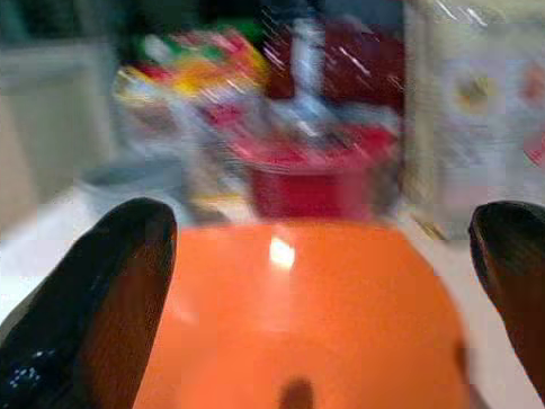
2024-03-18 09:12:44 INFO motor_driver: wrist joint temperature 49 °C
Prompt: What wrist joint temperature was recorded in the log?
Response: The log recorded a wrist joint temperature of 49 °C.

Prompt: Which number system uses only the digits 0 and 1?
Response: Binary

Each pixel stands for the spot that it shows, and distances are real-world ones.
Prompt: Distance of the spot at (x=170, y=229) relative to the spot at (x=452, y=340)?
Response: 0.141 meters.

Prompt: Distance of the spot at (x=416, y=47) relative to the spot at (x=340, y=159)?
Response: 0.104 meters.

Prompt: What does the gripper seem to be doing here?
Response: Grasping or handling an orange object

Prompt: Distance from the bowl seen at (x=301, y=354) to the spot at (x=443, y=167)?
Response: 0.166 meters.

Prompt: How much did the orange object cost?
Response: The photo can't tell me that.

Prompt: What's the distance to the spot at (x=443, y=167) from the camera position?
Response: 0.321 meters.

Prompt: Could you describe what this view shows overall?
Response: A smooth, shiny orange object fills the lower middle of the view, with a dark gripper finger on either side of it. Behind it, a blurry light-coloured surface holds a red container, a grey container, some colourful packaging and a large clear container on the right. The background looks smeared, as if the camera was moving.

